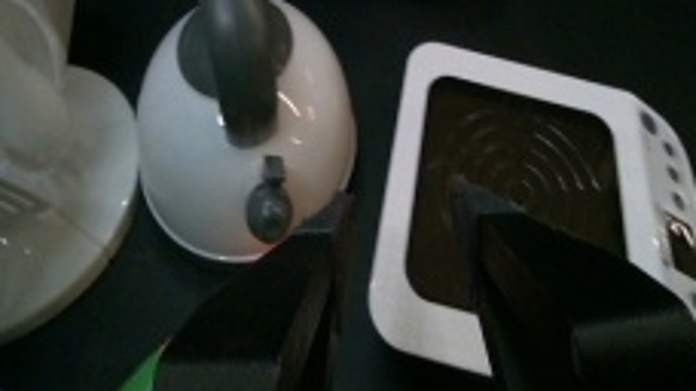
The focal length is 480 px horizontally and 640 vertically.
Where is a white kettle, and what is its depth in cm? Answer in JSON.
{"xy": [227, 105], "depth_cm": 20.9}
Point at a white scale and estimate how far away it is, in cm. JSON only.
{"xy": [566, 197], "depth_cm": 27.0}
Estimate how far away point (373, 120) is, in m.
0.325
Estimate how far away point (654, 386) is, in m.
0.071
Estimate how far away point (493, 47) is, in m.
0.371
